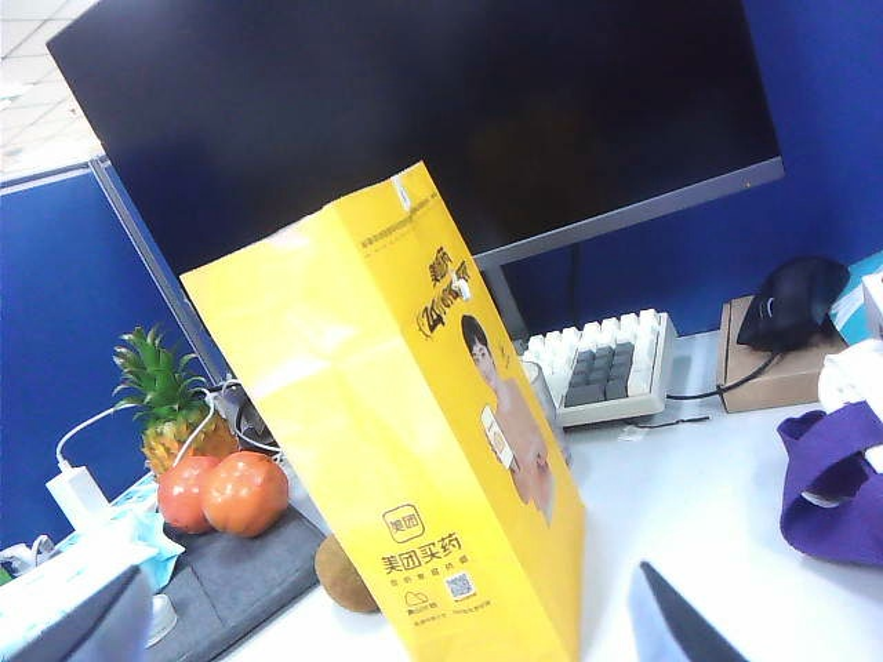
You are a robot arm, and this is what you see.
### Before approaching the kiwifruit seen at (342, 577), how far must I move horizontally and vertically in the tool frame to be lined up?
Left 7.2 centimeters, then down 30.5 centimeters

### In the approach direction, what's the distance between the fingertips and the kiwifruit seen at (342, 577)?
22.7 centimeters

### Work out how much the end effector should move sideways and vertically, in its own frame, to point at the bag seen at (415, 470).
Left 1.2 centimeters, then down 14.6 centimeters

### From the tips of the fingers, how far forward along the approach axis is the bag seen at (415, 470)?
17.1 centimeters

